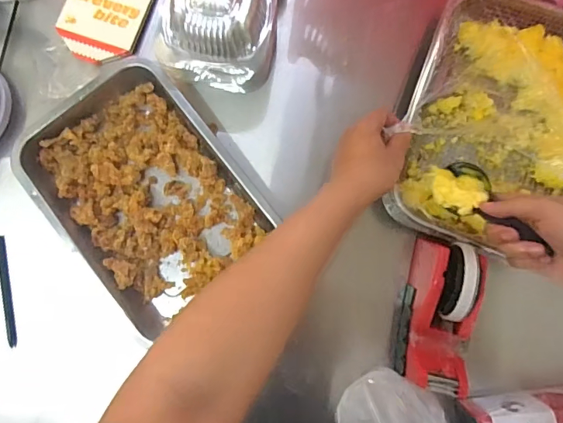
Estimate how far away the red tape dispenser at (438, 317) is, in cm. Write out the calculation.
Endpoints: (448, 243), (426, 388)
Real size ~ 16.1 cm
Apparent size = sqrt((448 - 426)**2 + (388 - 243)**2) = 147 px
Focal length ~ 440 px
Distance from the camera = focal length * real size / apparent size = 440 * 16.1 / 147 = 48.2 cm
